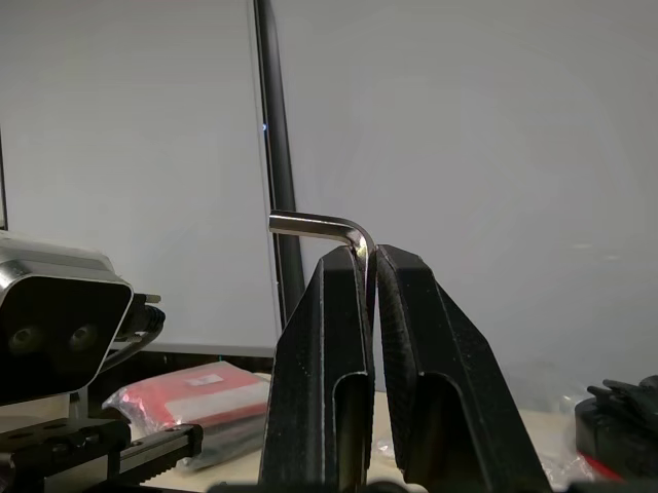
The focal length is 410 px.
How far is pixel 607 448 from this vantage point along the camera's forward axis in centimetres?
39.7

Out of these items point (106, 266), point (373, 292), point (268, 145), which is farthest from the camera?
point (268, 145)

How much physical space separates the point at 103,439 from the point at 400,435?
91 mm

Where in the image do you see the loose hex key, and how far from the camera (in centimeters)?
(326, 227), 10.3 centimeters

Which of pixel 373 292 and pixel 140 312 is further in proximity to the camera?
pixel 140 312

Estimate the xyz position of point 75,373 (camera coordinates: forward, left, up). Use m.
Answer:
(0.123, 0.076, -0.039)

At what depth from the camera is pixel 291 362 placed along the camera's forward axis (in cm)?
6.3

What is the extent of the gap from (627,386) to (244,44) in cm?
90.7

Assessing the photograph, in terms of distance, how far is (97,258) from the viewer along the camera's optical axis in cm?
13.8

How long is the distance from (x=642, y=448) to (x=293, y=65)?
2.751 ft

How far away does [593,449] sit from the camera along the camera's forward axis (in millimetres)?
413

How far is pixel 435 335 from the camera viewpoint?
2.57 inches

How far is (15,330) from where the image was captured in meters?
0.104

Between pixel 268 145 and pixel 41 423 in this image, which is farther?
pixel 268 145

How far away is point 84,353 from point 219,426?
1.456ft

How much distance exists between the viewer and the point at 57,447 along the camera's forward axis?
104mm

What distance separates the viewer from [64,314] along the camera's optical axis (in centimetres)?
11.1

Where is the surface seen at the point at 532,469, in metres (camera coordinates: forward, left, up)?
(0.054, -0.028, -0.030)
